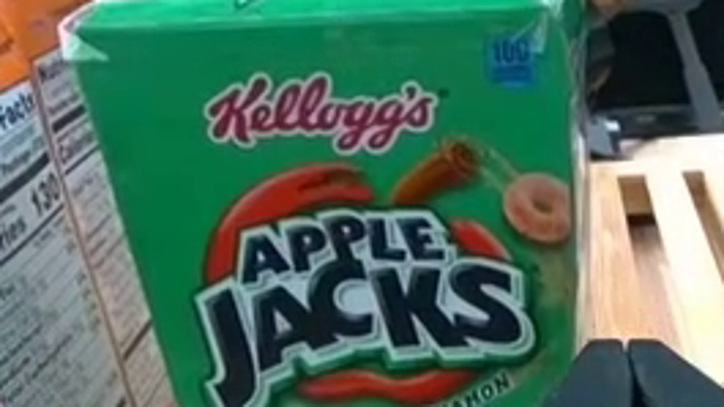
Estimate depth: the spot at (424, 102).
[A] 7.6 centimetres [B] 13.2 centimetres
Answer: B
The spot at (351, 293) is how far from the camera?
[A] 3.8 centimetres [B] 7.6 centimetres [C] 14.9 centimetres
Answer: C
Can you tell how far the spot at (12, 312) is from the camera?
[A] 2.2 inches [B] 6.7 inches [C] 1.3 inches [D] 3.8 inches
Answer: B
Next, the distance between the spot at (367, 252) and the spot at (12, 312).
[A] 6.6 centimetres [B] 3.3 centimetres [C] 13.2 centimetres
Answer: A
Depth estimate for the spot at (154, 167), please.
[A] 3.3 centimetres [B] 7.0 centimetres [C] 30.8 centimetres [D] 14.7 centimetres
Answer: D
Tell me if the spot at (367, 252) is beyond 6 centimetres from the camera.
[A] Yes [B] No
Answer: A
